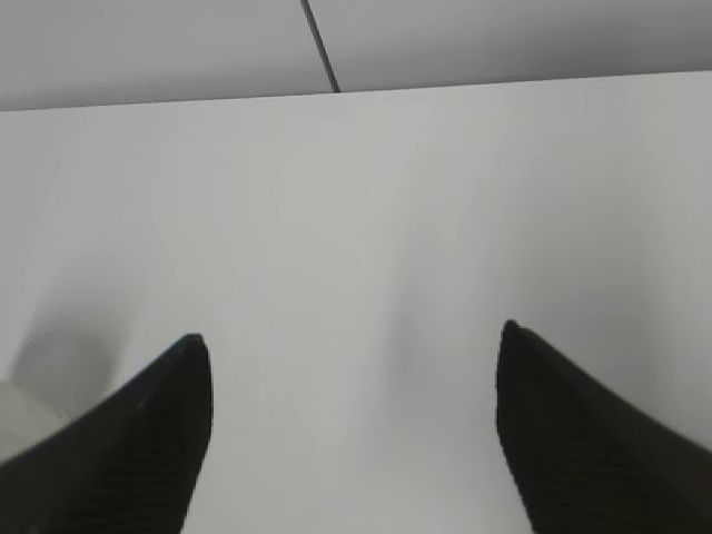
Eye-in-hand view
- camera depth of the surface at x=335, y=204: 12 inches
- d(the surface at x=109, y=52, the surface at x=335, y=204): 7 inches
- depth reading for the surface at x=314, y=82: 14 inches
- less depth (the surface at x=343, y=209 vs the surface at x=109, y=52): The surface at x=343, y=209
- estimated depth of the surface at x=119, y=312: 12 inches
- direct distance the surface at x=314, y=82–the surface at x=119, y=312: 7 inches
